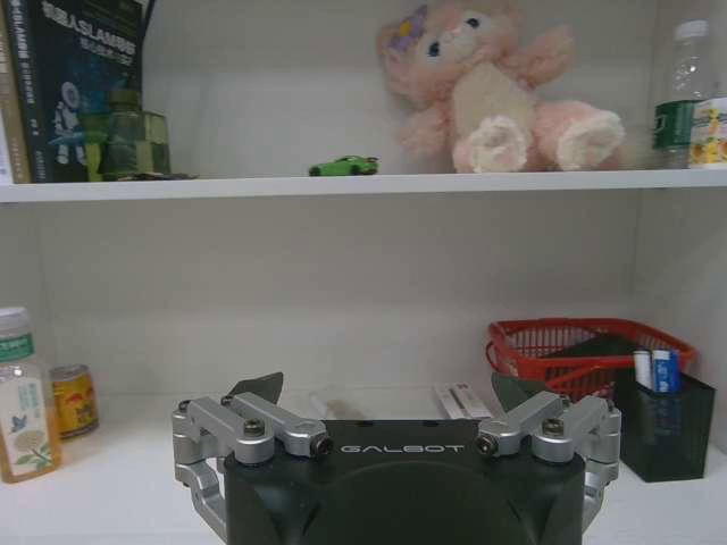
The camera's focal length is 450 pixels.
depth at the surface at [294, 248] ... 71.4cm
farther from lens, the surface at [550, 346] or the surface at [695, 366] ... the surface at [550, 346]
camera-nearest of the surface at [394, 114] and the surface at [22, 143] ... the surface at [22, 143]
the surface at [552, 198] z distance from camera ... 70.4cm
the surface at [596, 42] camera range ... 66.4cm
